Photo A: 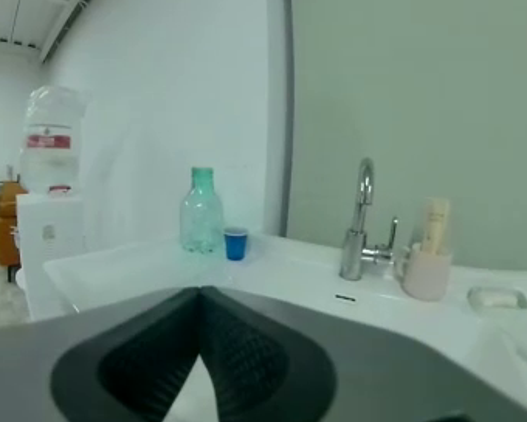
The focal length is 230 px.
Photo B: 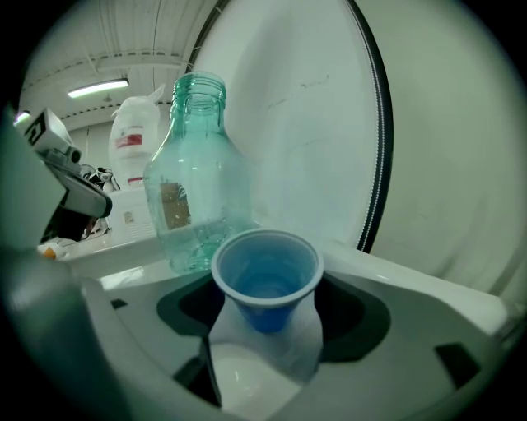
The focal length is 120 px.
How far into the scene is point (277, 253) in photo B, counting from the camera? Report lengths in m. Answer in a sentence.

Point (277, 253) in photo B is at a depth of 0.096 m.

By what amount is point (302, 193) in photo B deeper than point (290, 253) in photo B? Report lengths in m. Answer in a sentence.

From the camera, point (302, 193) in photo B is more distant than point (290, 253) in photo B by 0.066 m.

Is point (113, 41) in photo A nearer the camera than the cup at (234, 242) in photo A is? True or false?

False.

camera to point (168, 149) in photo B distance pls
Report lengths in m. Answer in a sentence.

The camera sees point (168, 149) in photo B at a depth of 0.101 m.

